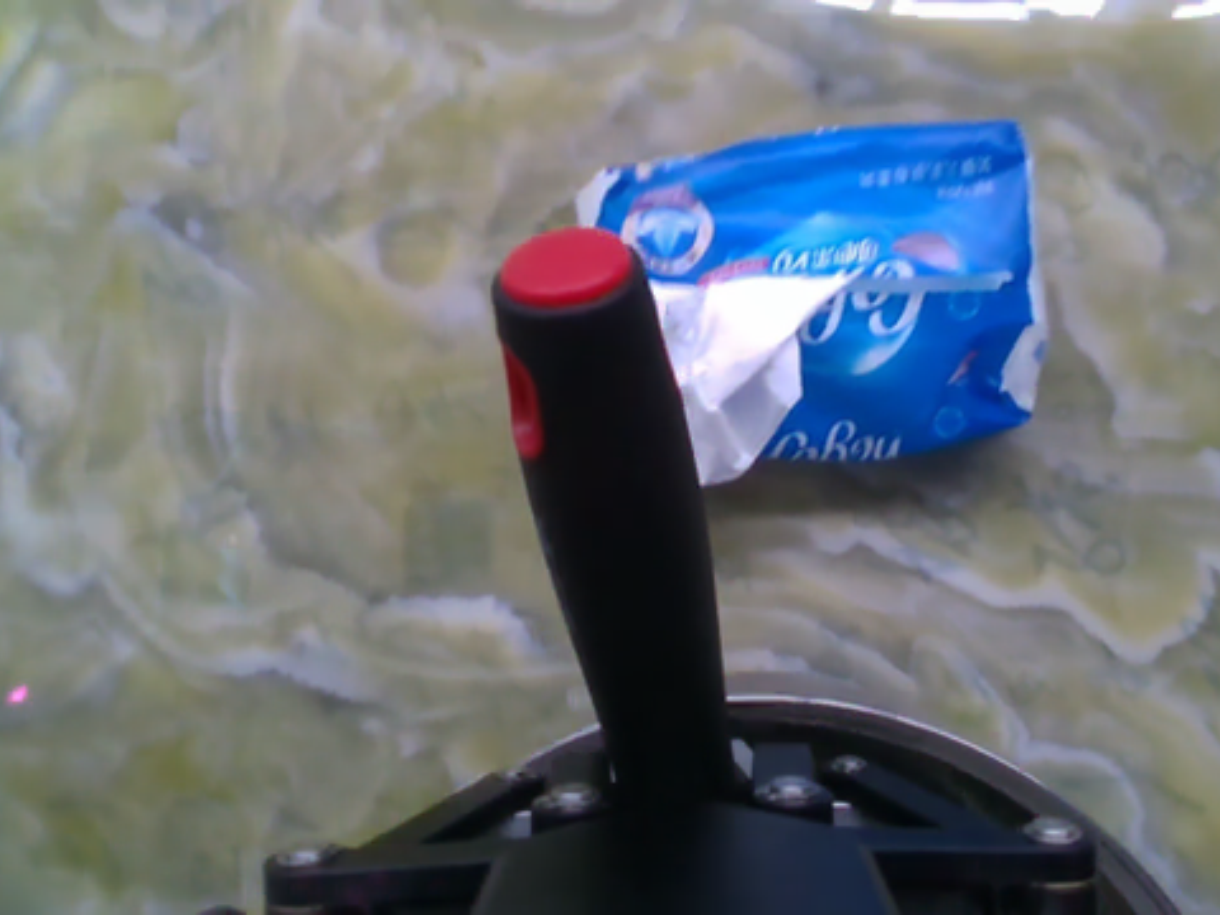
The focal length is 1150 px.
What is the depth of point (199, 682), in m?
0.414
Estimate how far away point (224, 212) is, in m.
0.415
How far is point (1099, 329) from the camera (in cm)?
40.3
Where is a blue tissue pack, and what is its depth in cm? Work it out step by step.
Pixel: (888, 207)
Edges: (799, 136), (830, 460)
Size in the image = √((830 - 799)² + (460 - 136)²) = 325 px
True size ≈ 10.7 cm
Depth = focal length × true size / size in the image = 1150 × 10.7 / 325 = 37.9 cm
